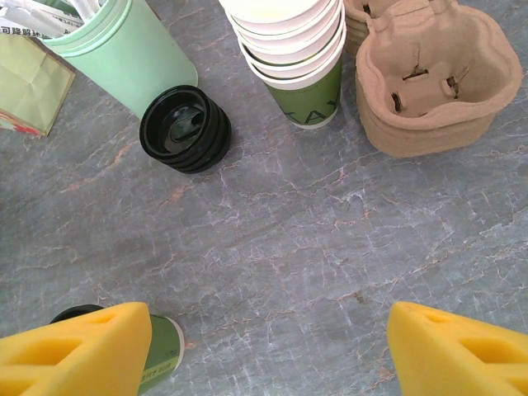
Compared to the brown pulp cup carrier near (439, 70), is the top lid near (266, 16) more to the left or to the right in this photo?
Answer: left
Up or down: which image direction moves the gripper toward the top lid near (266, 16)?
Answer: up
